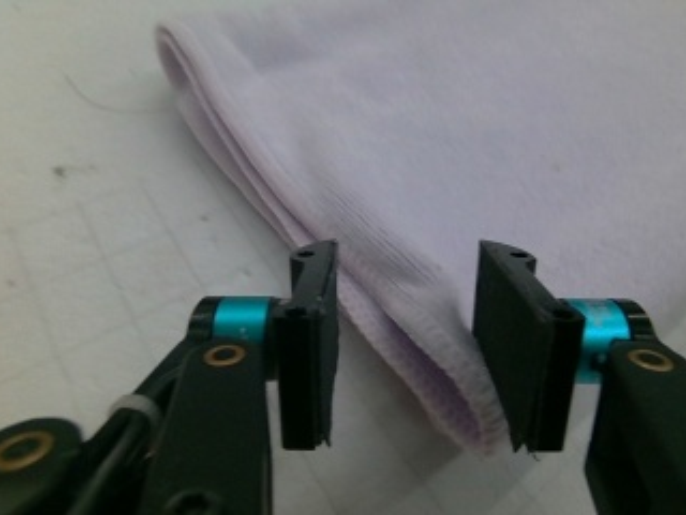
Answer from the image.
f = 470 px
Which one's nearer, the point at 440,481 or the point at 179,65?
the point at 440,481

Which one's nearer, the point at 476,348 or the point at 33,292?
the point at 476,348

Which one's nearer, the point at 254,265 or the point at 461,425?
the point at 461,425

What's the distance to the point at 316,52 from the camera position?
about 18.7 centimetres

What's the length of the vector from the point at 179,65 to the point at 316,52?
about 5.3 centimetres

